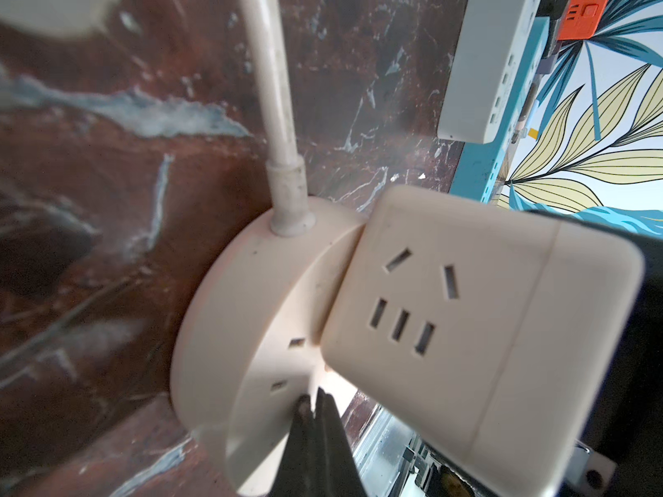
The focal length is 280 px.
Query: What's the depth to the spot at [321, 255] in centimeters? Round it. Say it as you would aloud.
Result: seven centimetres
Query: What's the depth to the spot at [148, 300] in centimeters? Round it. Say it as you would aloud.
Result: seven centimetres
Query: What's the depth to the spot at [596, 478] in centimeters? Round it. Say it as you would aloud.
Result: eleven centimetres
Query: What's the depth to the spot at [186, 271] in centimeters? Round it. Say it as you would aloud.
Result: eight centimetres
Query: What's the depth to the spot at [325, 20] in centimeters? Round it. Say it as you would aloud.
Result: nine centimetres
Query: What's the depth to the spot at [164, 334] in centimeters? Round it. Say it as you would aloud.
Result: eight centimetres
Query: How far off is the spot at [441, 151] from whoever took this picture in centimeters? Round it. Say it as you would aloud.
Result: twenty-three centimetres
